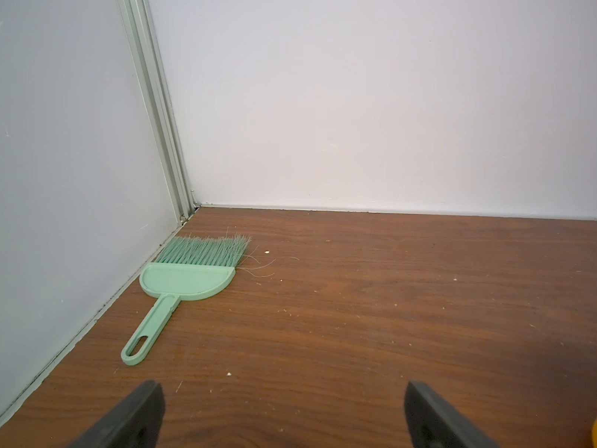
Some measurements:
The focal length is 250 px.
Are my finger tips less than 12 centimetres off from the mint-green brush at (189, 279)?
no
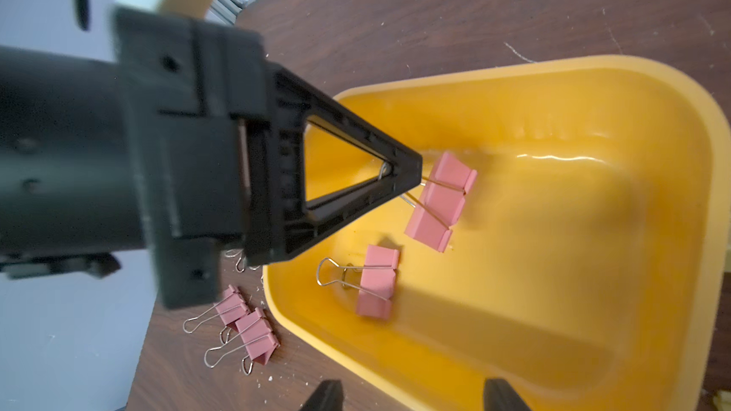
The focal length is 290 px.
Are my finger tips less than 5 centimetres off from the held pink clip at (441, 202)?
no
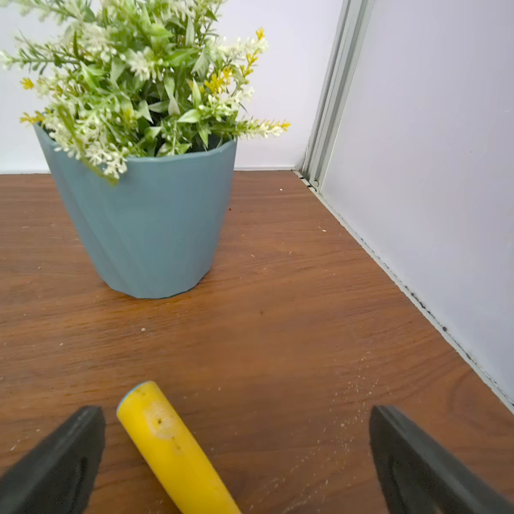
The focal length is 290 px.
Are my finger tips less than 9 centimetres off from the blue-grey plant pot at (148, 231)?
no
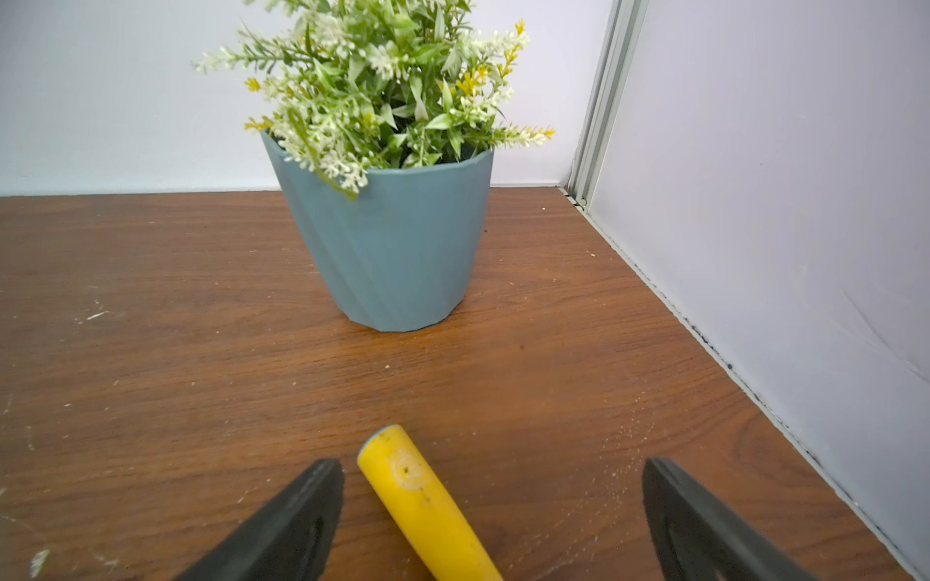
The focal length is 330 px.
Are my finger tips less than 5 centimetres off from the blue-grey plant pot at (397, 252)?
no
